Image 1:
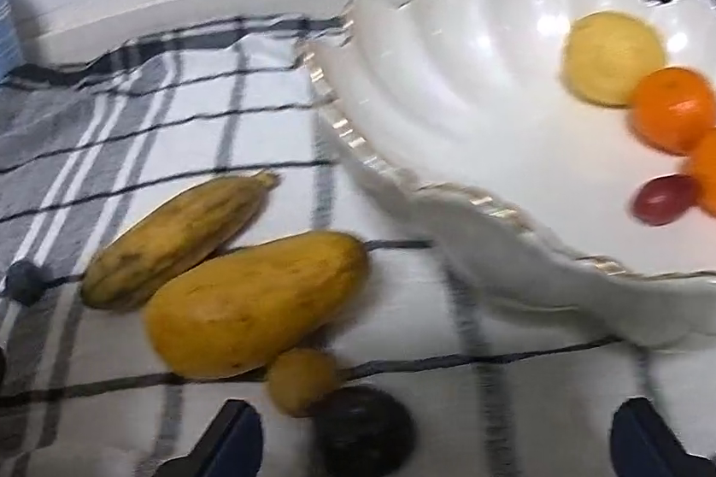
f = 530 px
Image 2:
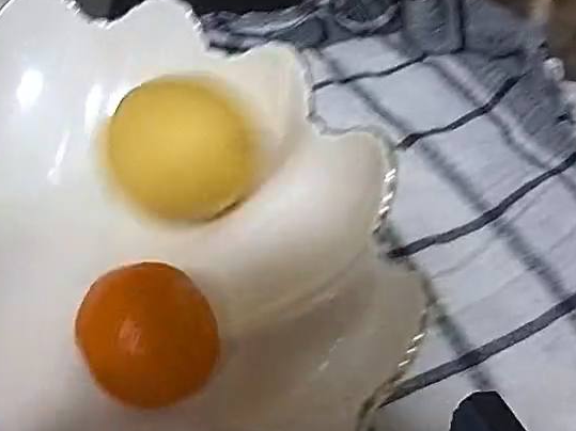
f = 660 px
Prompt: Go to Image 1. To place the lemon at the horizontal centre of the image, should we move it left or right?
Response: Left

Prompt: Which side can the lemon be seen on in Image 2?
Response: Left

